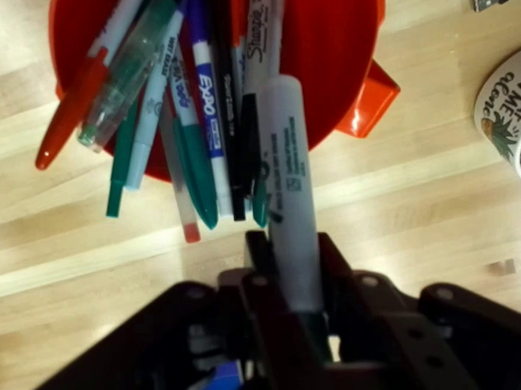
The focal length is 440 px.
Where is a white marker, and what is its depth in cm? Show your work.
Pixel: (280, 96)
Edges: (268, 197), (312, 192)
Apparent size = sqrt((312 - 268)^2 + (197 - 192)^2) = 44 px
Actual size: about 1.6 cm
Distance from the camera = focal length * actual size / apparent size = 440 * 1.6 / 44 = 16.0 cm
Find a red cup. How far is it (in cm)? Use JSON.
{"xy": [349, 88], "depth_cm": 20.7}
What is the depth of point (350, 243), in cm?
39.1
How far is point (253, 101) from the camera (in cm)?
21.4
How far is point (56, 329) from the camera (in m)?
0.44
